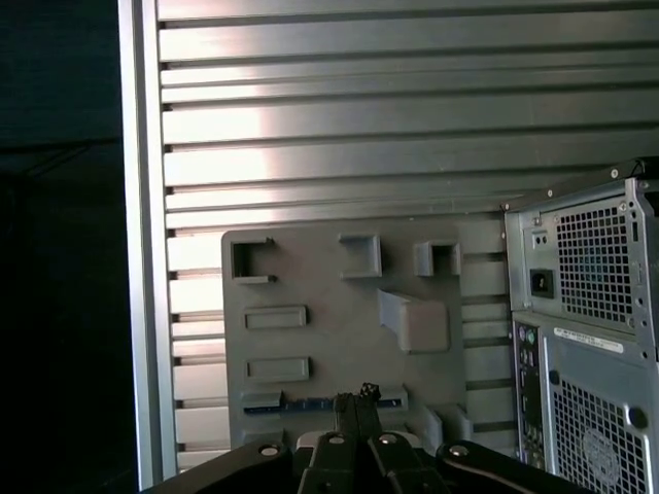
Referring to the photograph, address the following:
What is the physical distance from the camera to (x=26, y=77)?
4.050 ft

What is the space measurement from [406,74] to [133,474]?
1.314 m

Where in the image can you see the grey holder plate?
[331,341]

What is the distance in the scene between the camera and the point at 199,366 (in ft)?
1.238

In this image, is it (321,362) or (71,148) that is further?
(71,148)

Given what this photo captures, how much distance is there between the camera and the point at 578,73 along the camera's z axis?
39.2cm

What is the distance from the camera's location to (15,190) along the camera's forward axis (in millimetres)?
1185

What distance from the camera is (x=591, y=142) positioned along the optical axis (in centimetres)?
39.0

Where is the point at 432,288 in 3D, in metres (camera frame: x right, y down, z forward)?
(0.097, 0.033, 0.378)

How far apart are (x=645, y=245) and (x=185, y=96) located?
0.379 m

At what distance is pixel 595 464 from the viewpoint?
270 mm

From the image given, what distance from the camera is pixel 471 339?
0.384 meters

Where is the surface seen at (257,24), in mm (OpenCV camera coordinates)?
(-67, -220, 390)

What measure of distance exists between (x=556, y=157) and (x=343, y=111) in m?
0.209

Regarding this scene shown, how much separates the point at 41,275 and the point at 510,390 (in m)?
1.316

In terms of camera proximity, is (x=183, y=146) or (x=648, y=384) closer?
(x=648, y=384)

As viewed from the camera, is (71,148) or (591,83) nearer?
(591,83)

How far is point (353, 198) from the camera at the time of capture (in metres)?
0.385
